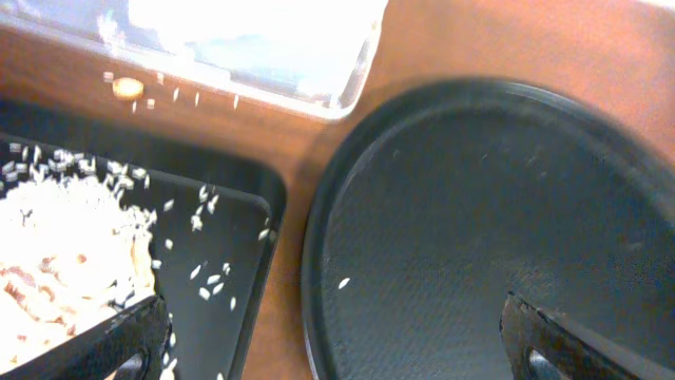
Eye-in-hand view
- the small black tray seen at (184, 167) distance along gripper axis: 15.8 cm
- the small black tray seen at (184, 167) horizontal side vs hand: Left
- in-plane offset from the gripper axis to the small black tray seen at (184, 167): Left 11.1 cm, down 2.1 cm
